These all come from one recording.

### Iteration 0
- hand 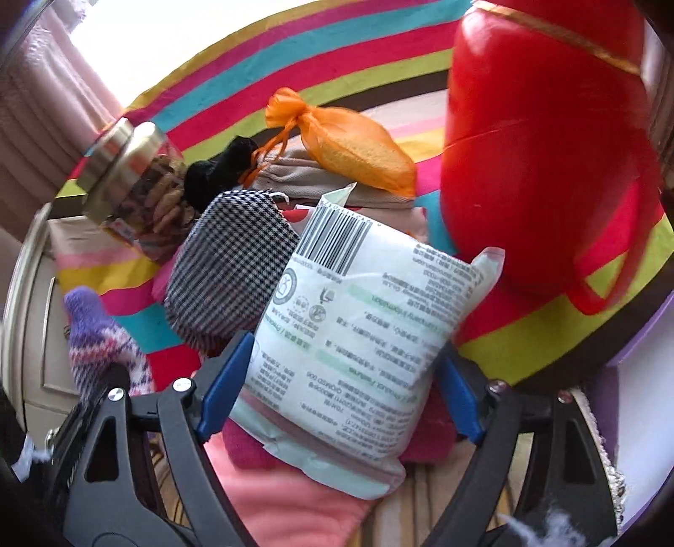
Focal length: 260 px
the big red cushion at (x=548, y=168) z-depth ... 8 cm

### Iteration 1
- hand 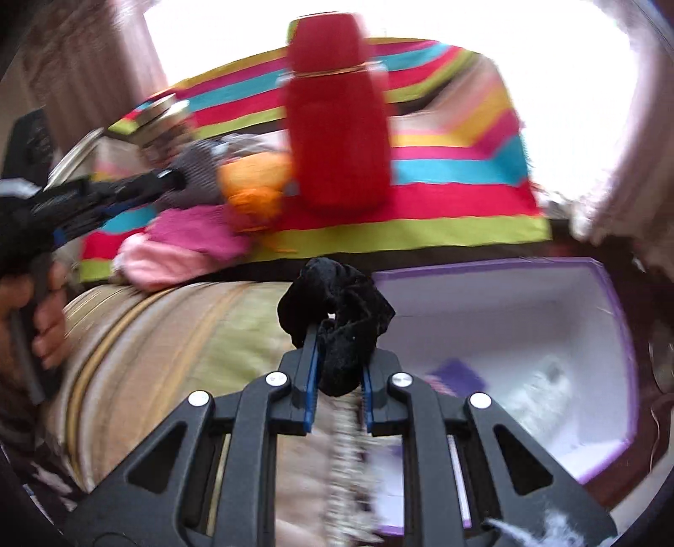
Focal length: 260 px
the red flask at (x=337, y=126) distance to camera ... 22 cm
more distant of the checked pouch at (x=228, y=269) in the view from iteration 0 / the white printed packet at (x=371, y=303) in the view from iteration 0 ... the checked pouch
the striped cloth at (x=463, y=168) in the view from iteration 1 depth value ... 34 cm

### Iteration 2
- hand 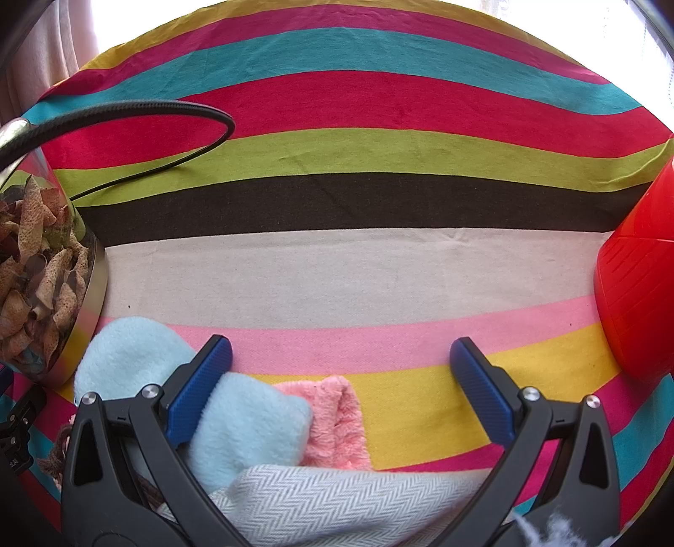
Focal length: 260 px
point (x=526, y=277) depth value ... 13 cm
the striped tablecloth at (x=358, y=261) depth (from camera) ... 14 cm
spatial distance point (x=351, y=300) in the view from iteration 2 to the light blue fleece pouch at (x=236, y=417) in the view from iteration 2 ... 8 cm
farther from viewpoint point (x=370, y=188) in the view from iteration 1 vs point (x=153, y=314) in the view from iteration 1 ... point (x=370, y=188) in the view from iteration 1
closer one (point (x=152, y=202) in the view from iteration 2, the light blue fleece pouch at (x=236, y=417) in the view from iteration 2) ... the light blue fleece pouch at (x=236, y=417) in the view from iteration 2
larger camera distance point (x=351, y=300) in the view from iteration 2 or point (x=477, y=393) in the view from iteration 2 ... point (x=351, y=300) in the view from iteration 2
